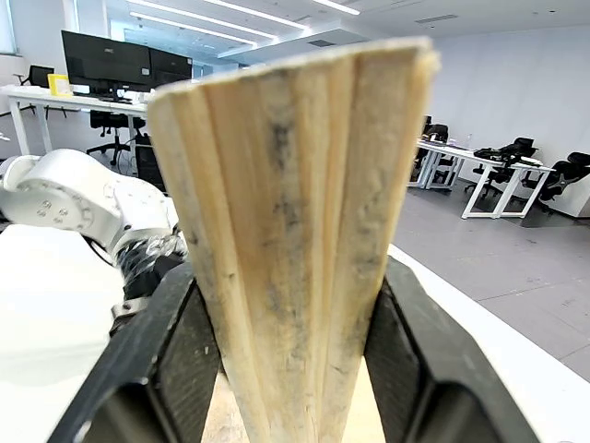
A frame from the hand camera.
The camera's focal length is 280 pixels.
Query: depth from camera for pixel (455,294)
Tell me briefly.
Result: Looks like 46.5 centimeters.
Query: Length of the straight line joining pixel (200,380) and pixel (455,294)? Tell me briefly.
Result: Estimated: 49.8 centimeters.
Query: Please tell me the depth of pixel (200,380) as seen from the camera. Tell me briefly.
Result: Somewhere near 6.7 centimeters.
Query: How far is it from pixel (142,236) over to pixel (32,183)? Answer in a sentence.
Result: I'd say 9.5 centimeters.
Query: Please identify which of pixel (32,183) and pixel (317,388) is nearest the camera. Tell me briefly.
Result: Pixel (317,388), it seems.
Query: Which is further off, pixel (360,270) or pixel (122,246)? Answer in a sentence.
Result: That would be pixel (122,246).
